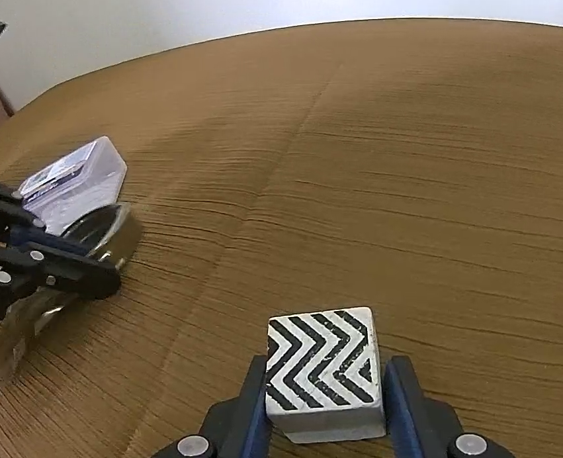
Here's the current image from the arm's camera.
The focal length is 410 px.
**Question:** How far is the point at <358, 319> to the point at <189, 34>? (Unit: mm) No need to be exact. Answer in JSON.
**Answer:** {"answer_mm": 568}

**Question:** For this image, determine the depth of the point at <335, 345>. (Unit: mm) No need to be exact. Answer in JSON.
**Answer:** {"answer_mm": 107}

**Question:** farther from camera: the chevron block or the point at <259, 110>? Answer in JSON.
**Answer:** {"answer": "point at <259, 110>"}

